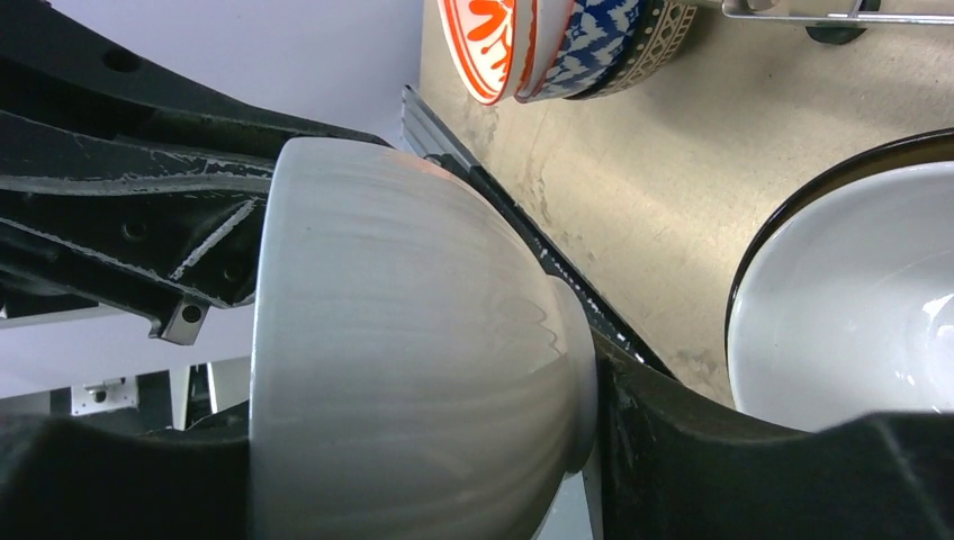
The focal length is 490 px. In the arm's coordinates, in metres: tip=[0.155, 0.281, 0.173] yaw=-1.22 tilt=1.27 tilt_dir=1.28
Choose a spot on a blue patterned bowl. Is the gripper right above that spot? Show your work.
Blue patterned bowl: at (570, 78)
Spot straight below the gripper: (828, 275)
Gap right in the image ~ -0.072 m
Gap up in the image ~ 0.081 m
Image right, in the arm's axes = (cos(yaw), sin(yaw)) = (cos(-1.22), sin(-1.22)) = (0.344, -0.939)
Image up, in the arm's axes = (-sin(yaw), cos(yaw)) = (0.939, 0.344)
Move = gap right * image right + gap up * image up = -0.072 * (0.344, -0.939) + 0.081 * (0.939, 0.344) = (0.051, 0.095) m
Target = tip + move = (0.155, 0.281) + (0.051, 0.095) = (0.206, 0.376) m
Length of the move = sqrt(0.051**2 + 0.095**2) = 0.108 m
Lined up (within 0.02 m)? 0.108 >= 0.02, so no
